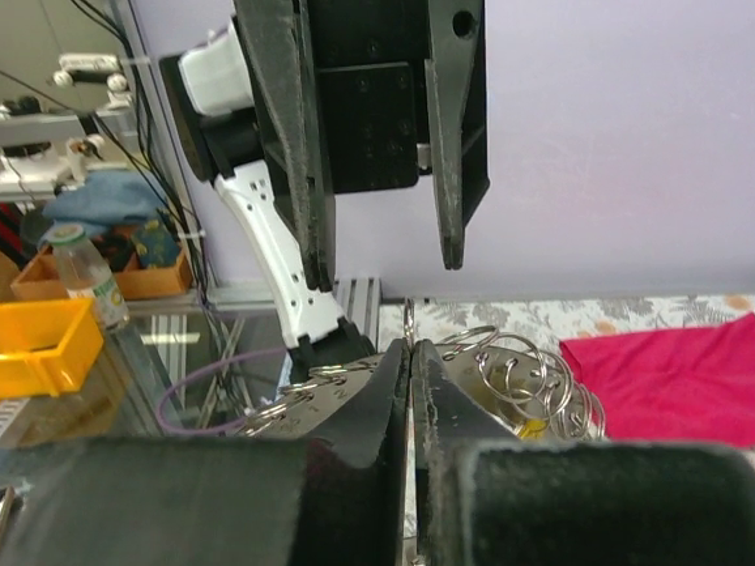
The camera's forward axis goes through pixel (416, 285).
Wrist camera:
Prompt: Camera-frame coordinates of the bottle (x right, y down, z forward), in centimeters?
Response: (-47.4, -1.9, 72.7)

